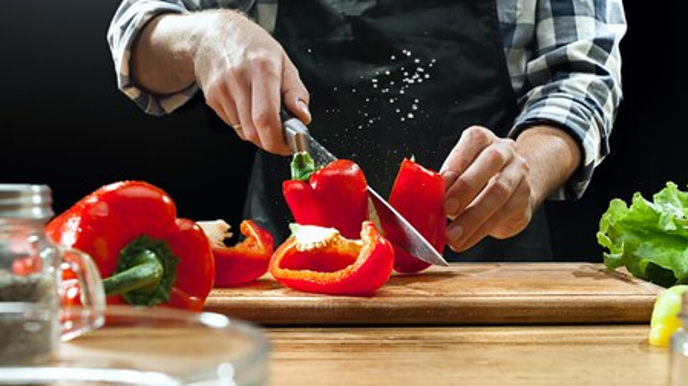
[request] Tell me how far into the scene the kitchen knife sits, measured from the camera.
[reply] About 1075 millimeters.
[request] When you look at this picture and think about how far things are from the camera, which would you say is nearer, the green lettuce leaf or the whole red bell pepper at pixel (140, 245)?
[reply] The whole red bell pepper.
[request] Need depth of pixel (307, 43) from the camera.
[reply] About 1388 millimeters.
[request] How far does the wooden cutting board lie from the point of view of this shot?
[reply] About 899 millimeters.
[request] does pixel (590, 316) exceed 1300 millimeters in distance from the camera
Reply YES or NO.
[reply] NO.
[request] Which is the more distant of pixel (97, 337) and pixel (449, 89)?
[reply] Pixel (449, 89).
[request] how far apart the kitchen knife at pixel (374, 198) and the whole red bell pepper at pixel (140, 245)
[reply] About 241 millimeters.
